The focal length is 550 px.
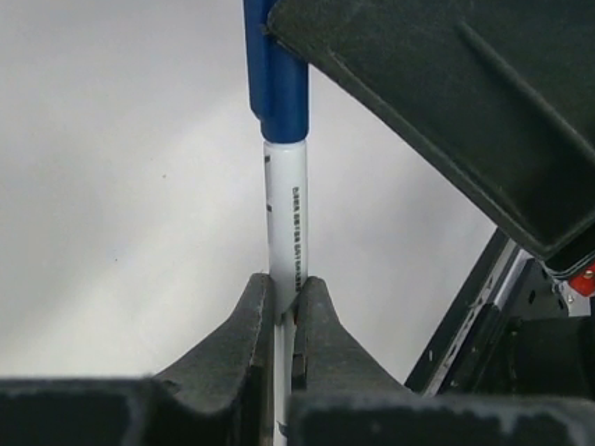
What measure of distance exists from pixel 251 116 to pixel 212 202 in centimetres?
6.2

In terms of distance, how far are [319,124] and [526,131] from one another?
0.821ft

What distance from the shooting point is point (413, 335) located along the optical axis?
0.369 m

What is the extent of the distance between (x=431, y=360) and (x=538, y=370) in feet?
0.278

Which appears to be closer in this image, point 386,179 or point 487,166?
point 487,166

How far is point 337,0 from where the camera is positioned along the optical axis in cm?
10.1

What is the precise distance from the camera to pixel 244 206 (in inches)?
11.92

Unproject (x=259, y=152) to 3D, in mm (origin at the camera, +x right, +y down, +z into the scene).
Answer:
(-22, -41, 318)

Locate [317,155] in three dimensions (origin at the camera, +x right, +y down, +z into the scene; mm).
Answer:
(13, -43, 347)

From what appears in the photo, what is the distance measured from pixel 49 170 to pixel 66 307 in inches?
2.36

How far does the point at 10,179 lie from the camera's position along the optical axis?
23.0 cm

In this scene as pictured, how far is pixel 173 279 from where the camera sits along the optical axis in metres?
0.267

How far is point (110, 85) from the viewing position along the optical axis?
268 mm

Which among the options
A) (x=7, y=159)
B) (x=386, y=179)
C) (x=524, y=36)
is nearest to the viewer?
(x=524, y=36)

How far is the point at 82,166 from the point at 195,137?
0.063 m

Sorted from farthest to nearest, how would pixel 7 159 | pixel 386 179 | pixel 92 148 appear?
1. pixel 386 179
2. pixel 92 148
3. pixel 7 159

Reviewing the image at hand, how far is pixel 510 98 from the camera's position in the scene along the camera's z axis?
10.8cm

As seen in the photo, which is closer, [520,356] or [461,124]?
[461,124]

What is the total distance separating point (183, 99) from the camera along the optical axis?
29.3 cm

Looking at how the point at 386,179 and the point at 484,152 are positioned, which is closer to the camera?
the point at 484,152

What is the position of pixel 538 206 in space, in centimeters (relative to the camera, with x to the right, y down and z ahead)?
(5.3, -0.4, 11.8)

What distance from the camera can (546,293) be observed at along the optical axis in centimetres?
47.6

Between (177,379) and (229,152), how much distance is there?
0.233 m
